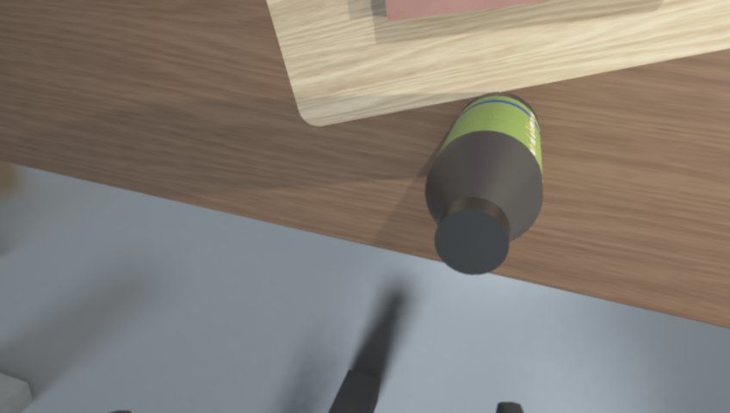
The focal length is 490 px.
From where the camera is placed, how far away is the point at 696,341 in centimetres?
119.7

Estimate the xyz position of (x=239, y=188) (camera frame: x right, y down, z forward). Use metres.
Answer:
(-0.110, -0.016, 0.432)

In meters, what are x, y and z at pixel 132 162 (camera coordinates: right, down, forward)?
(-0.216, -0.041, 0.456)

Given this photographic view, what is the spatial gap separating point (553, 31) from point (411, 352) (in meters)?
1.287

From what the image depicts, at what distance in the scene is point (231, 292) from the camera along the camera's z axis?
1.596 meters

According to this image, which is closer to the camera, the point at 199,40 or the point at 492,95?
the point at 492,95

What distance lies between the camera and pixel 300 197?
16.40 inches

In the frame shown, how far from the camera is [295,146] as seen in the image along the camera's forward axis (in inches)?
15.69

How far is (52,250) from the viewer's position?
5.835 ft

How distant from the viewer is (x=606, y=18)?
29.9 cm

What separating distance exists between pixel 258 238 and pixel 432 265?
52.6cm

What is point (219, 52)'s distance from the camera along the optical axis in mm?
385

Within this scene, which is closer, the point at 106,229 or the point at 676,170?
the point at 676,170

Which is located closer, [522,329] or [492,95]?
[492,95]

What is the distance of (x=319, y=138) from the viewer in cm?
38.9

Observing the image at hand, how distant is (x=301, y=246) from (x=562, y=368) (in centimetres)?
80.1

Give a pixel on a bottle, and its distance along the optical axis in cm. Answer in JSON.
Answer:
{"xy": [485, 182], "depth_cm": 21.5}

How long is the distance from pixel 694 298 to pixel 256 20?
377mm
